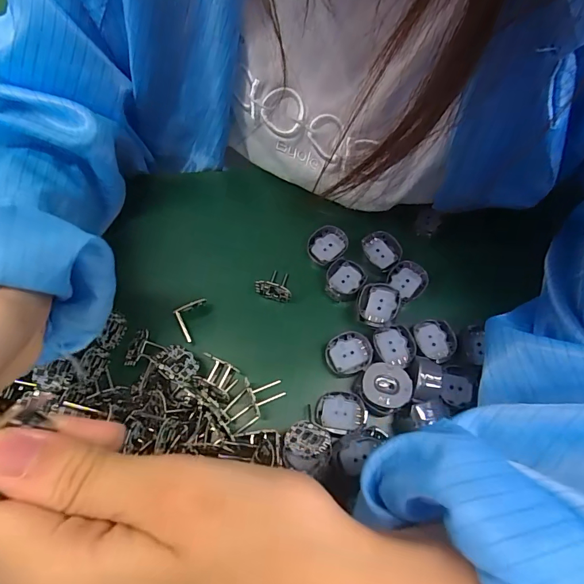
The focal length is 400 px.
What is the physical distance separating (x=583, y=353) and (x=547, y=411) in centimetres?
3.6

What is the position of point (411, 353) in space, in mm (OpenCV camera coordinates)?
(75, 38, 251)

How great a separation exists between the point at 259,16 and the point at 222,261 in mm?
177

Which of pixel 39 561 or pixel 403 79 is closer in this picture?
pixel 39 561

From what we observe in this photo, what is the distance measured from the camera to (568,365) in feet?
0.602

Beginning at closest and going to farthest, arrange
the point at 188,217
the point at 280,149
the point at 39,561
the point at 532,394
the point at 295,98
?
the point at 39,561 → the point at 532,394 → the point at 295,98 → the point at 280,149 → the point at 188,217

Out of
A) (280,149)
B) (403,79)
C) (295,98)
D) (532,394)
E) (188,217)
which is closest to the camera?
(403,79)

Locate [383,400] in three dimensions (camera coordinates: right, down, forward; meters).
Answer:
(0.053, 0.062, 0.231)

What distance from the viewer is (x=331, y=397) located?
0.795ft

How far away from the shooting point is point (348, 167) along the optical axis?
0.780ft

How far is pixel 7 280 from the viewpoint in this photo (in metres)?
0.152

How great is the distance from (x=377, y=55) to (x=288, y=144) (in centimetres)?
9.8

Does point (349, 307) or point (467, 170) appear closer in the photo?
point (467, 170)

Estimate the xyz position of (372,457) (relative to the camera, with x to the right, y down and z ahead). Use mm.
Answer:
(30, 61, 149)

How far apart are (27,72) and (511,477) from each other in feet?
1.000

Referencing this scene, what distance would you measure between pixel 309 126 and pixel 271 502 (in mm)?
203

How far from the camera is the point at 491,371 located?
0.692 feet

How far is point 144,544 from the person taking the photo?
0.097 metres

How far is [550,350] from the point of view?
0.620 ft

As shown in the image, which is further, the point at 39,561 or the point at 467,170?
the point at 467,170

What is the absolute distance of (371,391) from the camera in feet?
0.756

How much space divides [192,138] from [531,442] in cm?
27.7

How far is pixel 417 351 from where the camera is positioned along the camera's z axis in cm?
24.8
